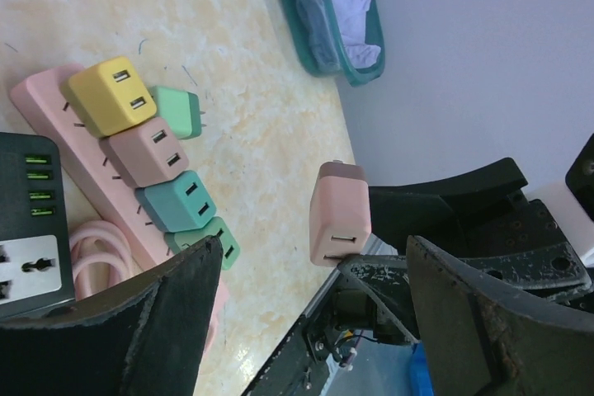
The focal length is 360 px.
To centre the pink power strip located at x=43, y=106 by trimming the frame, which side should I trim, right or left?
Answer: Right
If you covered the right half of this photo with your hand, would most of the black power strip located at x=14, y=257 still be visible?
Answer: Yes
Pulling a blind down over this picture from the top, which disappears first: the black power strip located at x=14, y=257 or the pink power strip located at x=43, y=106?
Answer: The pink power strip
